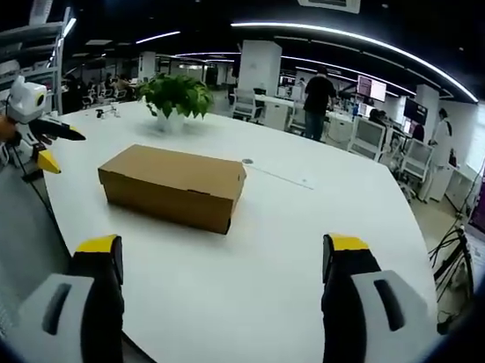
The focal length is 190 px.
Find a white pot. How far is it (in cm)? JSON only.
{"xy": [172, 125], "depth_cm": 87.8}
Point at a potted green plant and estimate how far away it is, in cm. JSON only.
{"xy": [172, 98], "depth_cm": 78.6}
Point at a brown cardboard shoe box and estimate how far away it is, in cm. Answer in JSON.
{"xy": [183, 188], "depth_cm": 31.7}
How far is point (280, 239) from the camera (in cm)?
33.1
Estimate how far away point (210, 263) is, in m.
0.272
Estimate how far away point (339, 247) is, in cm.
7.4
